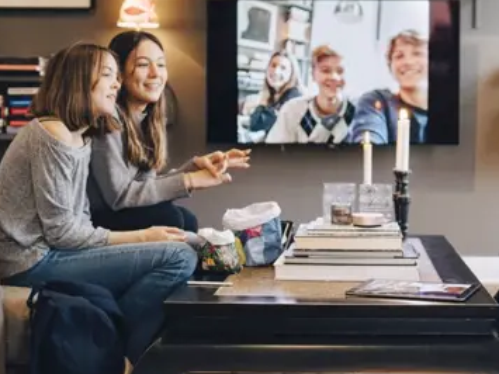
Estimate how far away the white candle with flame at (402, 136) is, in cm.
245.3
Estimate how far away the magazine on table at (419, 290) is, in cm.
184.0
